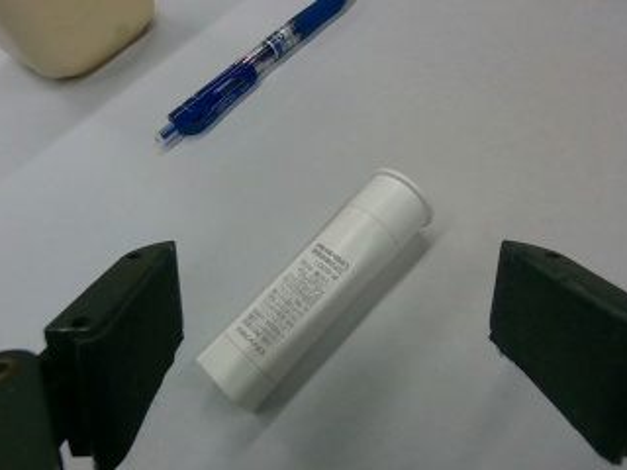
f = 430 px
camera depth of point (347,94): 206 millimeters.
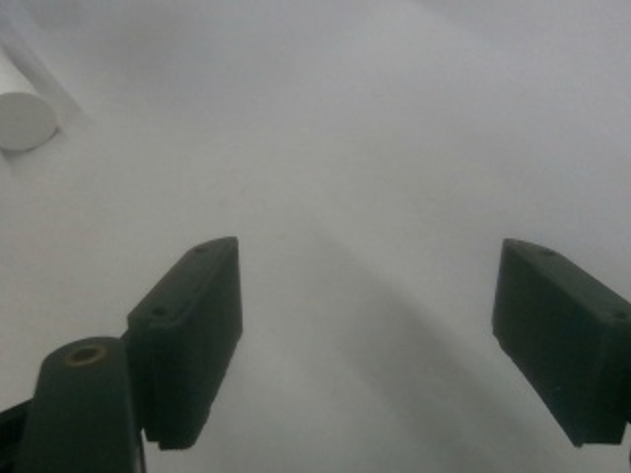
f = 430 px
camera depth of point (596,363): 65 millimeters.
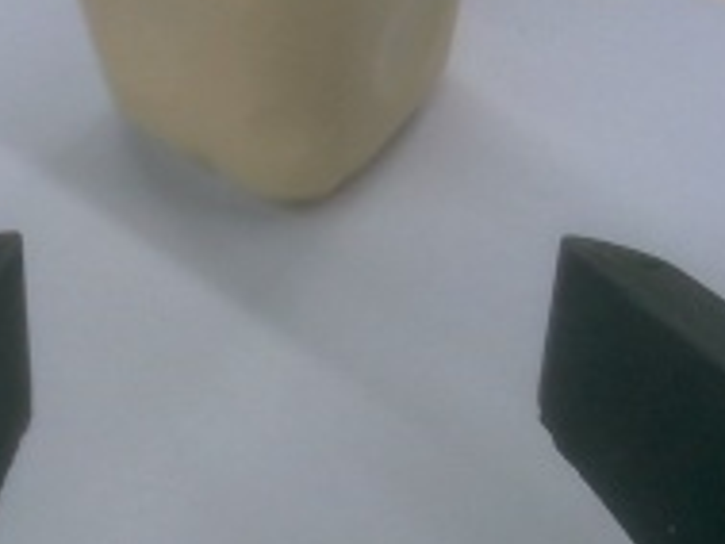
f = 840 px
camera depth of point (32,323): 207 millimeters.
